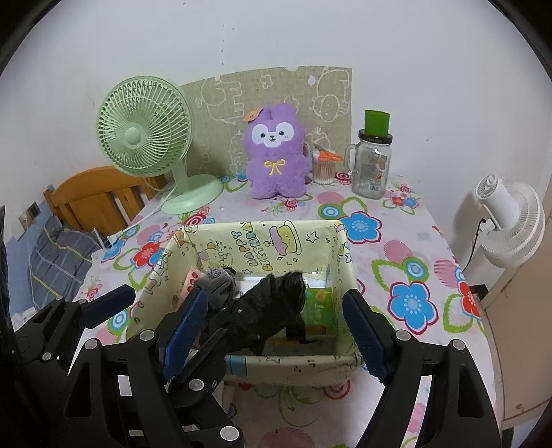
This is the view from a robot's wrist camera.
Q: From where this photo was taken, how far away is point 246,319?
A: roughly 16.5 cm
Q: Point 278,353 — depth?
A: roughly 19.2 cm
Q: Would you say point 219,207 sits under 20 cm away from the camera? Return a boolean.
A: false
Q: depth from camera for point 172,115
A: roughly 29.5 cm
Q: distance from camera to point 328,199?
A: roughly 43.5 cm
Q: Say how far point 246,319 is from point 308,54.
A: roughly 52.7 cm
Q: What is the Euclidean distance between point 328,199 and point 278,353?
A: roughly 33.1 cm
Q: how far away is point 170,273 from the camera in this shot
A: roughly 21.2 cm
